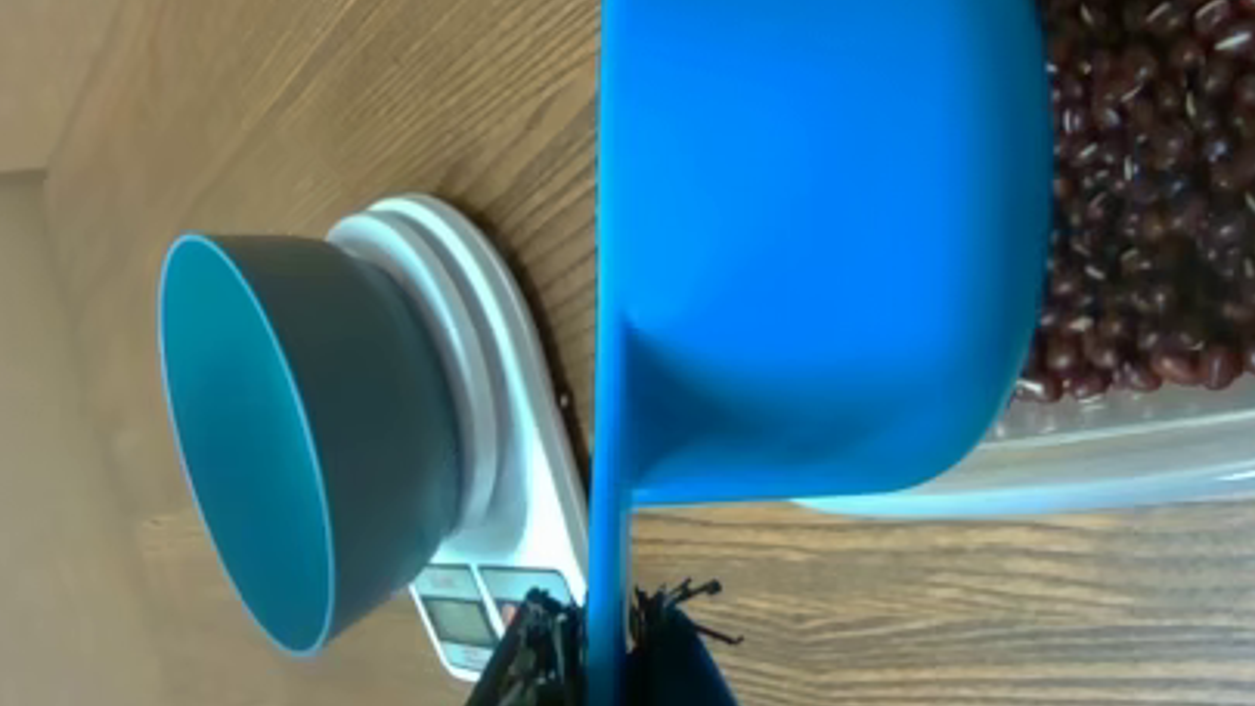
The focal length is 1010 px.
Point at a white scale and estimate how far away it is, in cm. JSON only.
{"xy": [509, 552], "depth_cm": 40.7}
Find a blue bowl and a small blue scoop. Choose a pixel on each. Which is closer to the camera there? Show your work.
Blue bowl: pixel (305, 379), depth: about 32.4 cm
Small blue scoop: pixel (828, 119), depth: about 9.7 cm
Depths: 9.7 < 32.4
Closer to the camera: small blue scoop
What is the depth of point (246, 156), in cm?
60.0
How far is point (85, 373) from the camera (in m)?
1.073
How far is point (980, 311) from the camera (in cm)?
10.0
